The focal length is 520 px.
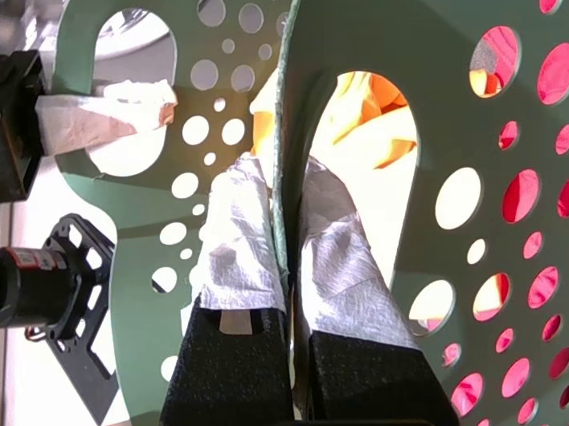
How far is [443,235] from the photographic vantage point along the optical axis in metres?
0.167

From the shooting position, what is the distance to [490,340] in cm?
20.1

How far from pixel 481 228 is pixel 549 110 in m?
0.043

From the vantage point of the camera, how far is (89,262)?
1.915 ft

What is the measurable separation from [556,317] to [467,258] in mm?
72

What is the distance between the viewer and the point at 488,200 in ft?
0.572

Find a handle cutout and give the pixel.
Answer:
[367, 165]

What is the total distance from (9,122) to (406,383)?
0.782ft

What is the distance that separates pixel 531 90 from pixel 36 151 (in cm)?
23.6

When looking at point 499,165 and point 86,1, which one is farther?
point 86,1

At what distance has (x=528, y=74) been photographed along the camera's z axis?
0.530 ft

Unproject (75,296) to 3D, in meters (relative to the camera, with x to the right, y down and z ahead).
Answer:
(-0.242, 0.096, 0.577)

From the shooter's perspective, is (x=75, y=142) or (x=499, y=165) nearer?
(x=499, y=165)

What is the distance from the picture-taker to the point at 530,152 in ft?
0.579

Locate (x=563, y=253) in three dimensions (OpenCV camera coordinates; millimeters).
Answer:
(105, 15, 208)

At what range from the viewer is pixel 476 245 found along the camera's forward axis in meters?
0.179

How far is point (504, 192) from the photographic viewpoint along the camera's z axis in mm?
178
